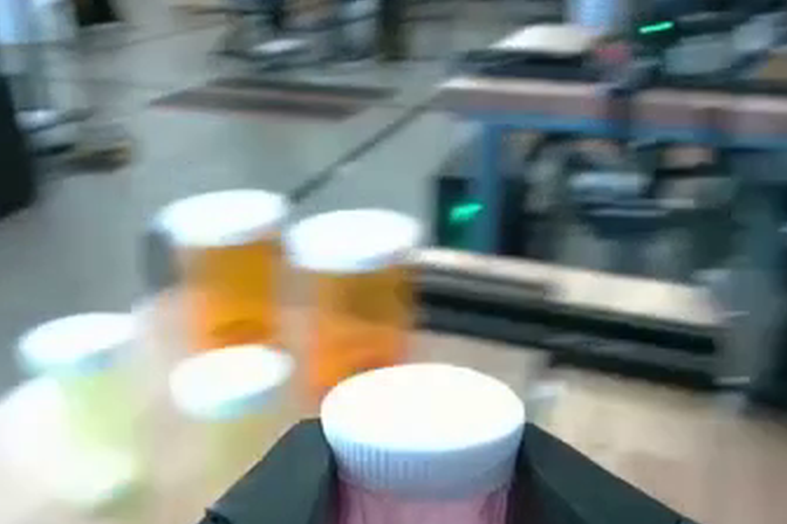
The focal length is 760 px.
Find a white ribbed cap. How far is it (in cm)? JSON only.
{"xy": [219, 218], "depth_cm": 29.9}
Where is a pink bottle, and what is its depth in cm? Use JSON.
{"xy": [420, 417], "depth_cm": 9.8}
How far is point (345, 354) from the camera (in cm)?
29.1
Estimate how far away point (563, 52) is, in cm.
155.4
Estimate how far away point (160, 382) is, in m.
0.310
